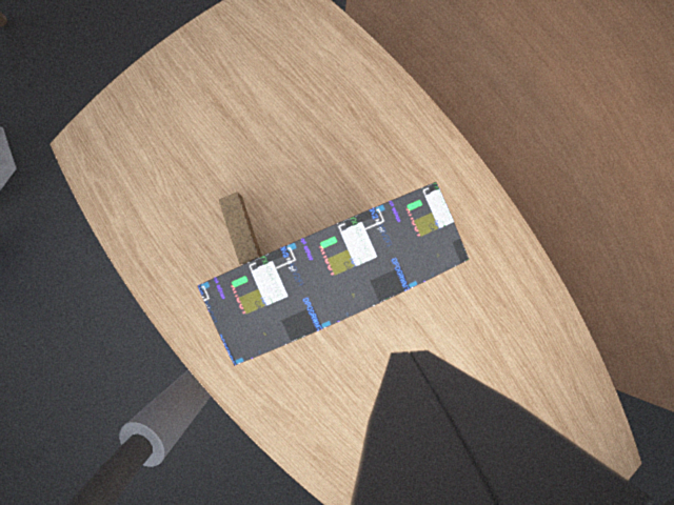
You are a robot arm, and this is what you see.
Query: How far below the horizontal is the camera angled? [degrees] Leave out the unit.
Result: 86
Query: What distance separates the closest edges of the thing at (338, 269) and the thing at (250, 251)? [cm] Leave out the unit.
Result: 1.7
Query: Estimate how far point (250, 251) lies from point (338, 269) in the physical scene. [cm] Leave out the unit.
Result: 24.4
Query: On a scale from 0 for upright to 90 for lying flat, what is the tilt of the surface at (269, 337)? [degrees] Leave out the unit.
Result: 90
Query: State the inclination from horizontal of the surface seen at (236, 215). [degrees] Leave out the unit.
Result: 0
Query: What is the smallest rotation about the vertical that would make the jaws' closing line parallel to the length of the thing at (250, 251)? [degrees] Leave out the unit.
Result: 72
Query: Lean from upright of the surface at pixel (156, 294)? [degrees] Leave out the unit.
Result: 90
